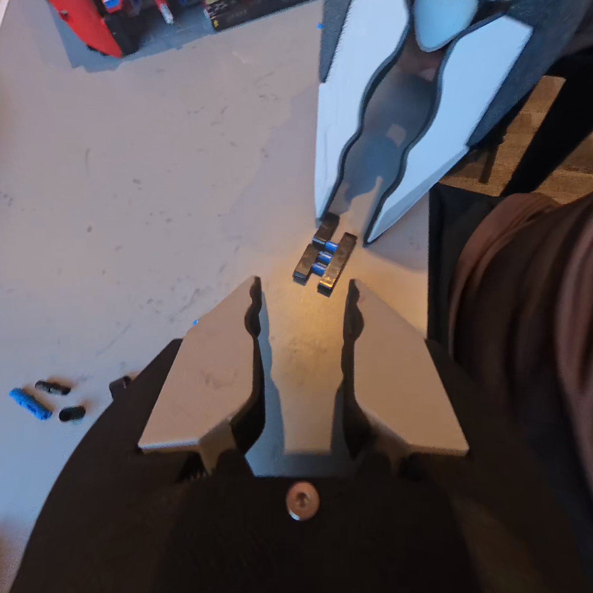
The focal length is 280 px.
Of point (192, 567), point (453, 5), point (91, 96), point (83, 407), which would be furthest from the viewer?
point (91, 96)

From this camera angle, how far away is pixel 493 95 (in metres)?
0.117

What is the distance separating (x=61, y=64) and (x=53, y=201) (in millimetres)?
122

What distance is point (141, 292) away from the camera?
0.169 meters

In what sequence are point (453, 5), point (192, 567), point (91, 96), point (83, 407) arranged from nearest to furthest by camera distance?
point (192, 567), point (453, 5), point (83, 407), point (91, 96)

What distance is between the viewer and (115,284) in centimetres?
17.1

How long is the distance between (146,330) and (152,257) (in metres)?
0.045

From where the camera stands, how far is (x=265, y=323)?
6.29 inches

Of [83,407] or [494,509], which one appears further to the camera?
[83,407]

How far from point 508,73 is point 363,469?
156 millimetres

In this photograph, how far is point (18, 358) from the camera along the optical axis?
6.34 inches

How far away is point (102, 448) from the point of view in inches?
2.44

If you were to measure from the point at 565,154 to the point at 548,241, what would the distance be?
0.234 meters

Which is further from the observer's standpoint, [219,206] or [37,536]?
[219,206]

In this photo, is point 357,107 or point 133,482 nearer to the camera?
point 133,482

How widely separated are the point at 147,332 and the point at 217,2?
0.244 metres

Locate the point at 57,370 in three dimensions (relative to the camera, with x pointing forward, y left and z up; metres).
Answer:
(0.158, 0.133, -0.042)

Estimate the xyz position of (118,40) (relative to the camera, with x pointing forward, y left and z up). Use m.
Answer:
(0.214, 0.129, 0.185)

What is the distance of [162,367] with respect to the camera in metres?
0.083

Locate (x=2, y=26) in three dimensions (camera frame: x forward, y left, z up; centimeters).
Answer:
(24.0, 23.5, 21.5)

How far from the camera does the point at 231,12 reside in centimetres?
22.2

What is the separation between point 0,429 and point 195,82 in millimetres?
251

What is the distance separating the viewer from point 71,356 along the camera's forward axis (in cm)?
16.0
